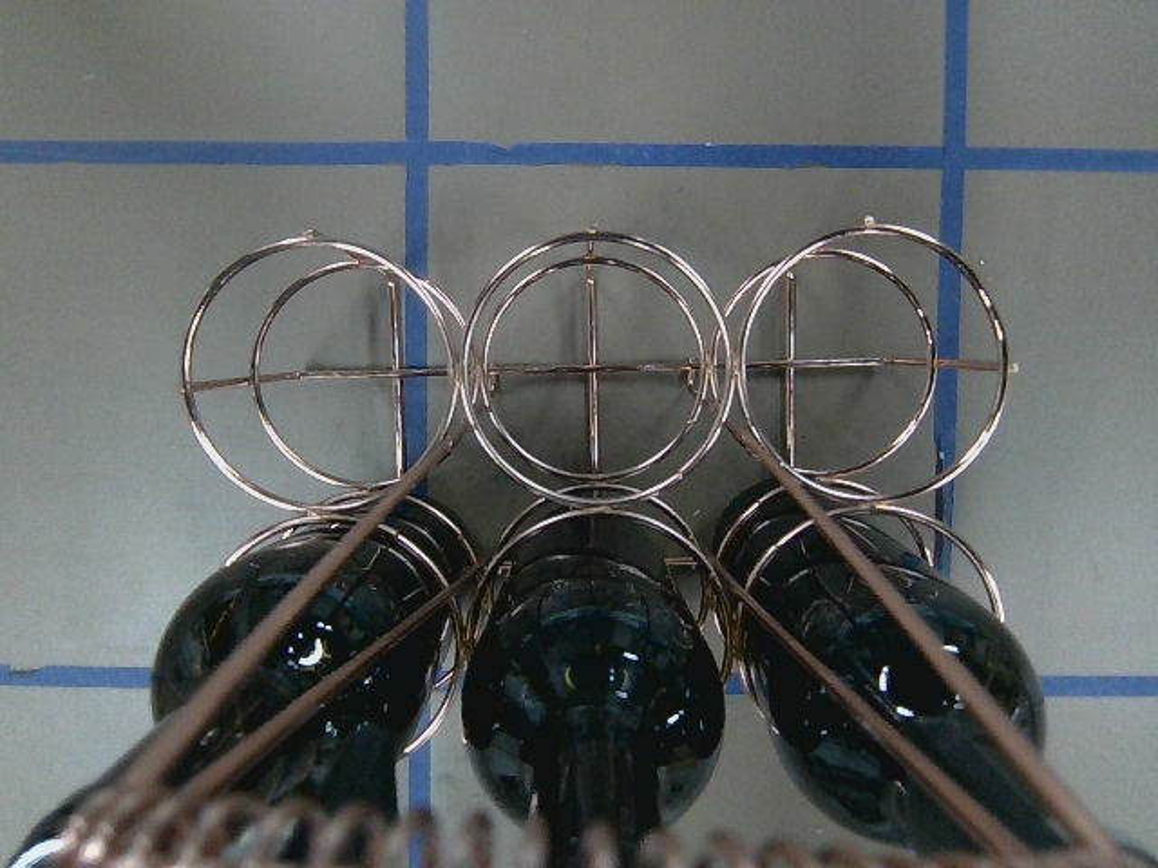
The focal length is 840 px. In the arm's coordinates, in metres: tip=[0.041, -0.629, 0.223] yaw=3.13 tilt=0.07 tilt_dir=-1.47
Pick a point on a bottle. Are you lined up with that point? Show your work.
Bottle: pixel (592, 691)
Where the gripper would land: (634, 670)
Error right in the image ≈ -0.011 m
Error up in the image ≈ -0.003 m
Image right, in the arm's axes = (cos(yaw), sin(yaw)) = (cos(3.13), sin(3.13)) = (-1.000, 0.012)
Image up, in the arm's axes = (-sin(yaw), cos(yaw)) = (-0.012, -1.000)
Move = error right × image right + error up × image up = -0.011 × (-1.000, 0.012) + (-0.003) × (-0.012, -1.000) = (0.011, 0.003) m
Goal = tip + move = (0.041, -0.629) + (0.011, 0.003) = (0.052, -0.626) m
Distance to move = √(0.011² + 0.003²) = 0.011 m
Lined up (within 0.02 m)? 0.011 < 0.02, so yes
